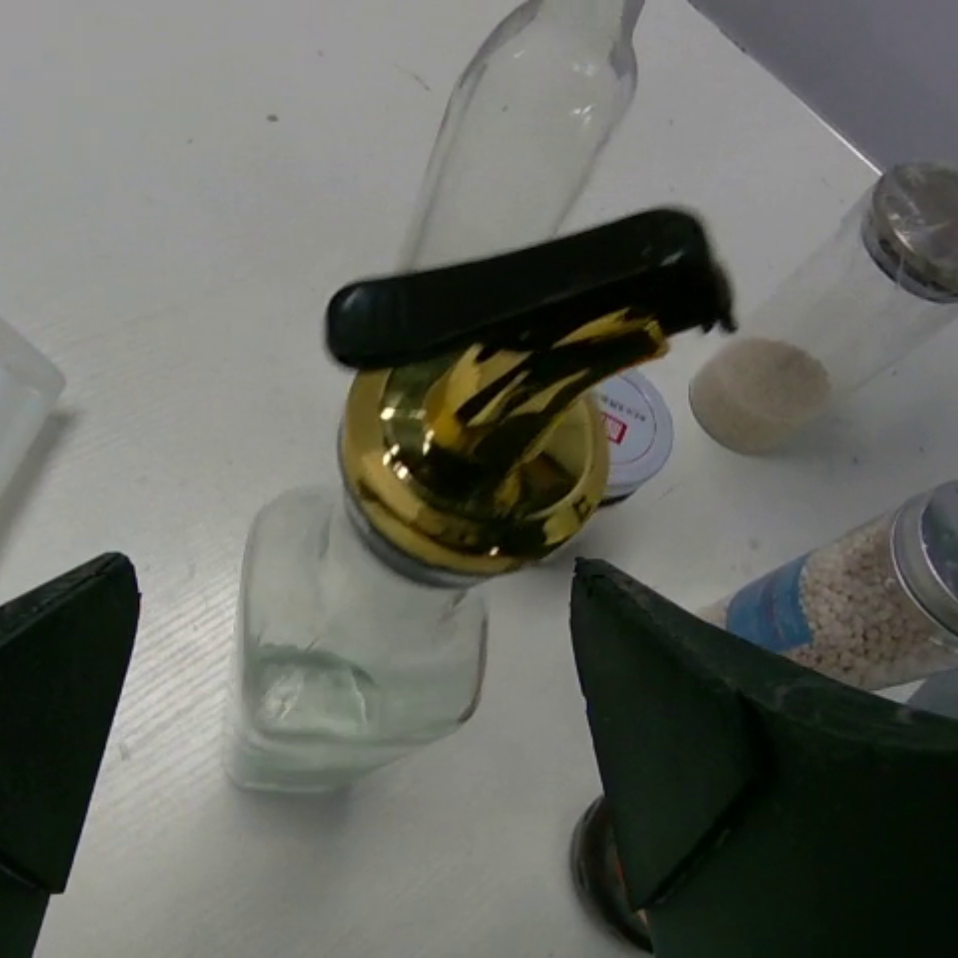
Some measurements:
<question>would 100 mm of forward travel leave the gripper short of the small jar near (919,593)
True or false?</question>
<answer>False.</answer>
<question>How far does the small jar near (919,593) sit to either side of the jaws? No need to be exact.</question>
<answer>Right 18 cm.</answer>
